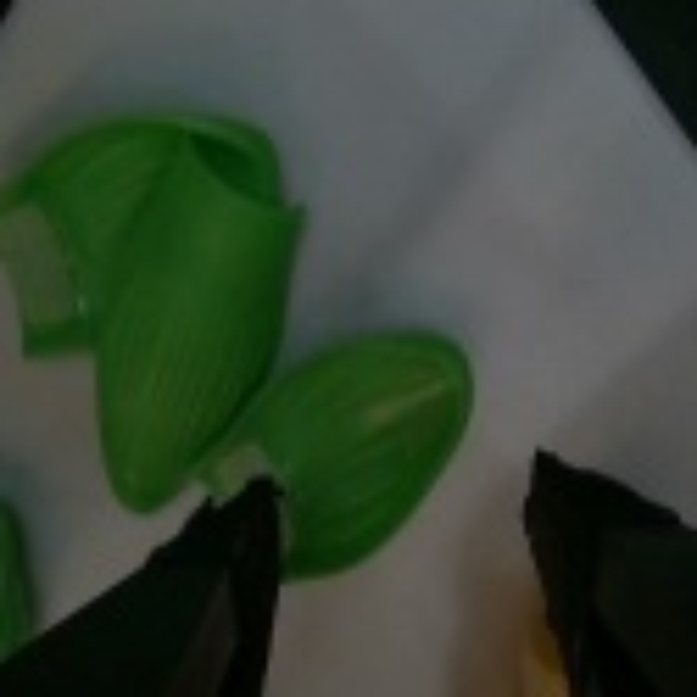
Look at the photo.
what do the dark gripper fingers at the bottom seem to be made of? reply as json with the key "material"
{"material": "plastic or rubber"}
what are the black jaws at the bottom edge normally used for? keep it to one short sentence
they're used for gripping and picking things up.
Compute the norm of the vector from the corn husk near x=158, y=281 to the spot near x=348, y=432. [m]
0.04
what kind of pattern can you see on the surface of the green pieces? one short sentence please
they have fine lines running along them, like the veins of a leaf.
